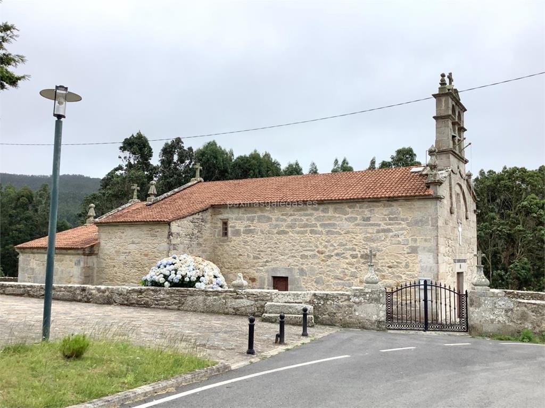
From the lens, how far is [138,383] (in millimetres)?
6223

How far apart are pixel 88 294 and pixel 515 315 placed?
43.3 feet

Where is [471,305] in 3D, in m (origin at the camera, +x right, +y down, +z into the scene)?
(5.22, 2.66, 11.76)

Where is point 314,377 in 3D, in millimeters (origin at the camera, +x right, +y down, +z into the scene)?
(646, 2689, 6941)

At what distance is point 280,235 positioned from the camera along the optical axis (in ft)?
61.5

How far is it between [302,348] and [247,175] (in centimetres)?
3567

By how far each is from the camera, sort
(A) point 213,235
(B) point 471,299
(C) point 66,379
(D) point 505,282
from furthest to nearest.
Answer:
(D) point 505,282
(A) point 213,235
(B) point 471,299
(C) point 66,379

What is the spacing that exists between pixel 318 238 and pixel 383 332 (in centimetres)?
640

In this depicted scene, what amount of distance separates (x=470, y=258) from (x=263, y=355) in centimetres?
1430

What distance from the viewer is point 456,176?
18.3m

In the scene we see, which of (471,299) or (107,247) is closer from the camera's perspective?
(471,299)

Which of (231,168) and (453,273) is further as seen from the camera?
(231,168)

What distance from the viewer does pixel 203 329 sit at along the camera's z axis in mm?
10898

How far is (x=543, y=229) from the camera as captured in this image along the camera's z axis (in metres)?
32.6

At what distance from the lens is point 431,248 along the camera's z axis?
1577 centimetres

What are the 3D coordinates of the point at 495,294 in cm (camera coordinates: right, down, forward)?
(572, 232, 1154)

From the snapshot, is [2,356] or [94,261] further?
[94,261]

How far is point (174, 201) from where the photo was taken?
72.8 ft

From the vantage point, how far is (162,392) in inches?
242

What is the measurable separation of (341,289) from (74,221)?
59738 mm

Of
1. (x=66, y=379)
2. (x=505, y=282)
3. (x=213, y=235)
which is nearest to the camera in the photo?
(x=66, y=379)

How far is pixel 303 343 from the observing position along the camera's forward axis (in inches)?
394

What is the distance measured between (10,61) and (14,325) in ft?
18.3
